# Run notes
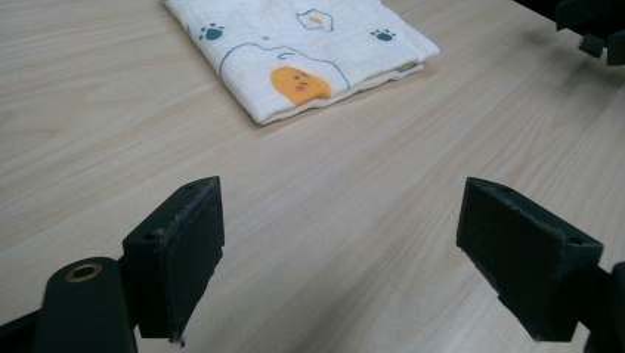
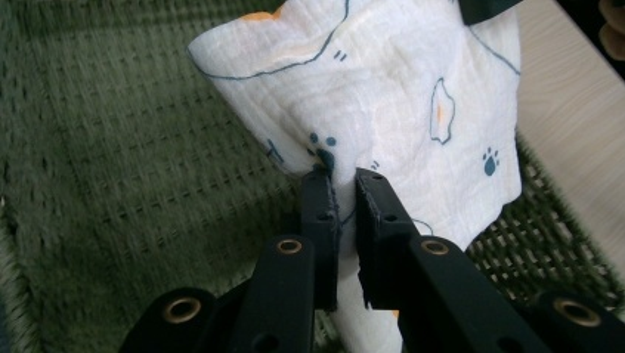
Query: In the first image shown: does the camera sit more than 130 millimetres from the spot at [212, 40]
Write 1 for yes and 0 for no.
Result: 1
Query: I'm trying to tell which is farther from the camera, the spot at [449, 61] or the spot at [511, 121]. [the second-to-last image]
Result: The spot at [449, 61]
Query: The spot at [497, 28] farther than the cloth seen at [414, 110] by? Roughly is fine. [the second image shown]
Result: Approximately 32 millimetres
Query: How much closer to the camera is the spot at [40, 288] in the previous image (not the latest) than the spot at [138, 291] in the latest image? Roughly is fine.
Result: 94 millimetres
